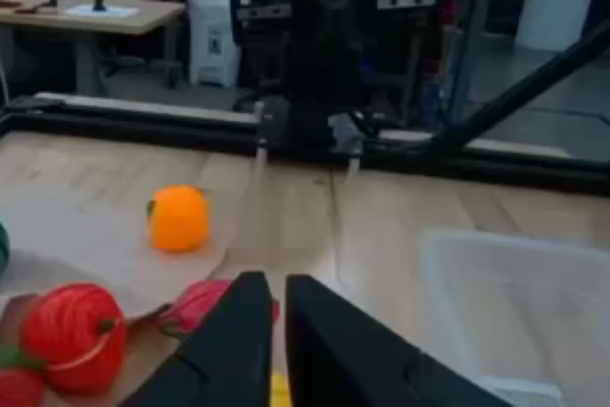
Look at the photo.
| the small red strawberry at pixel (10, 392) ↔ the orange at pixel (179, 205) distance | 22cm. |
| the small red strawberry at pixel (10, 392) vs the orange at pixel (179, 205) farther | The orange. |
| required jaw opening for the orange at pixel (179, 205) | 5cm. |
